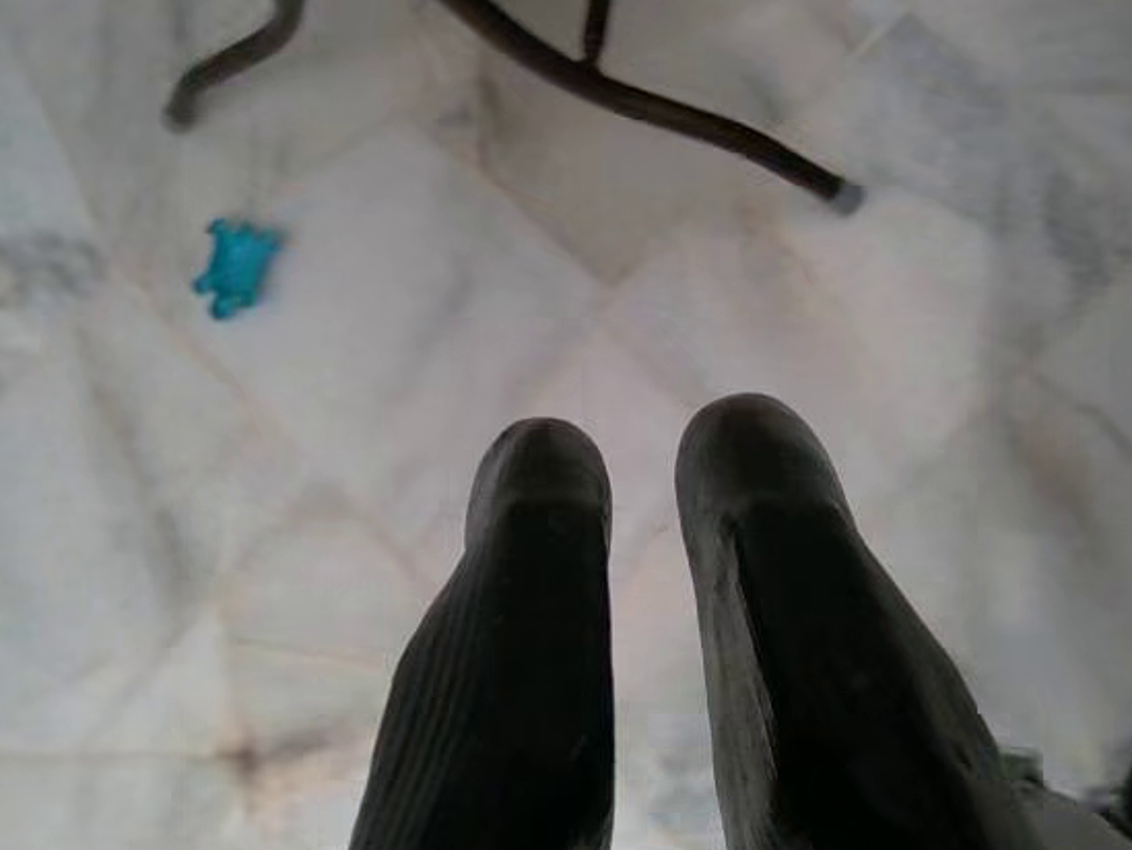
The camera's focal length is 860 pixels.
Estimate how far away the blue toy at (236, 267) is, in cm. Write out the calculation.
Actual size ≈ 9.1 cm
Edges: (224, 318), (247, 224)
Size in the image = √((247 − 224)² + (318 − 224)²) = 97 px
Depth = focal length × actual size / size in the image = 860 × 9.1 / 97 = 80.7 cm
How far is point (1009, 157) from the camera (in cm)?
68.5
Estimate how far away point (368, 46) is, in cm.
81.6
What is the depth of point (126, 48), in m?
0.867
